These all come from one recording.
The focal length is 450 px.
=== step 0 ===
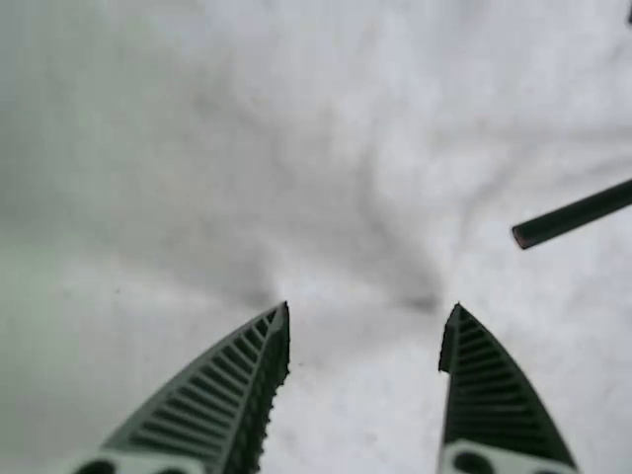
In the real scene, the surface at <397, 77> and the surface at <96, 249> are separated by 3.2 inches, point to point.
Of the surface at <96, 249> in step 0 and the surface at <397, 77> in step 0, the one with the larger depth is the surface at <96, 249> in step 0.
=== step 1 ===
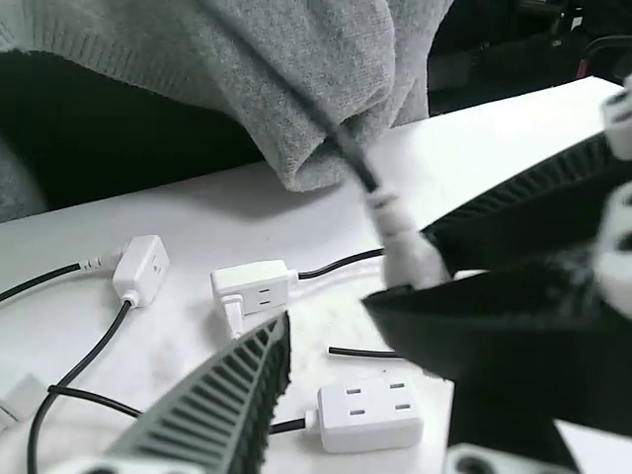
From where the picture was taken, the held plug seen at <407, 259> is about 3.9 inches away.
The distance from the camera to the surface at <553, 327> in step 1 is 2.4 inches.
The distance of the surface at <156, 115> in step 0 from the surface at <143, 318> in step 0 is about 2.4 inches.
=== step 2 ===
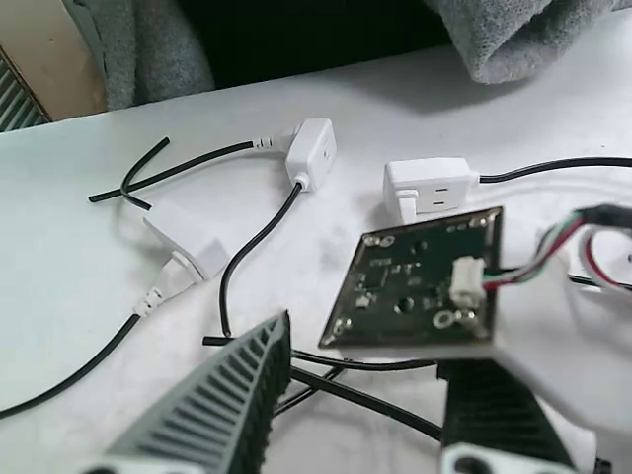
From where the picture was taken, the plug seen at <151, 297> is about 9.5 inches away.
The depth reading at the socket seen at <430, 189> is 9.8 inches.
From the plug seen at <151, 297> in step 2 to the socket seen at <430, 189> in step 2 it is 6.4 inches.
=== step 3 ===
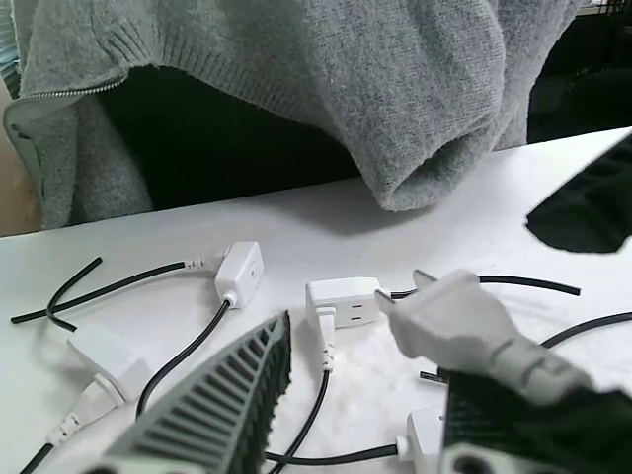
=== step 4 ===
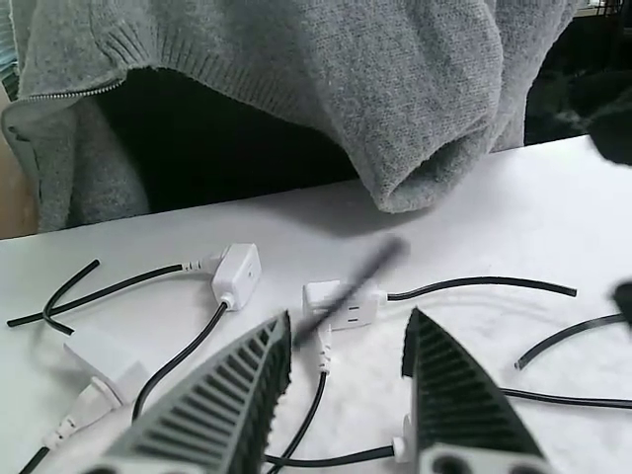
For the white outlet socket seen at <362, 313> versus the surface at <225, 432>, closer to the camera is the surface at <225, 432>.
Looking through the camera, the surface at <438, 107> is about 11.5 inches away.
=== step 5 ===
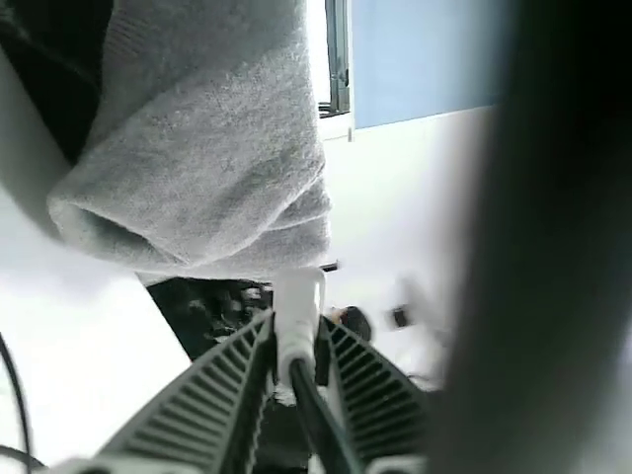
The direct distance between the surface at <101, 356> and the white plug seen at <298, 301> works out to 12.3 inches.
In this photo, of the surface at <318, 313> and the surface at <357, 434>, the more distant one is the surface at <318, 313>.
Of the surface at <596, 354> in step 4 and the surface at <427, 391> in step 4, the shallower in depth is the surface at <427, 391> in step 4.
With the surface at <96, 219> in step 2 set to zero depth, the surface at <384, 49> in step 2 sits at 4.2 inches.
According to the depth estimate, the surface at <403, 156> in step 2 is 11.5 inches from the camera.
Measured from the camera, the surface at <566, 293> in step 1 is 2.6 inches away.
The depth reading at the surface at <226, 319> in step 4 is 10.6 inches.
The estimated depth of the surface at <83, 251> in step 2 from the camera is 11.3 inches.
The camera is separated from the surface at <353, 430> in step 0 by 6.0 inches.
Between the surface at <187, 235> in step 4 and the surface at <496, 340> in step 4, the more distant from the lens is the surface at <187, 235> in step 4.
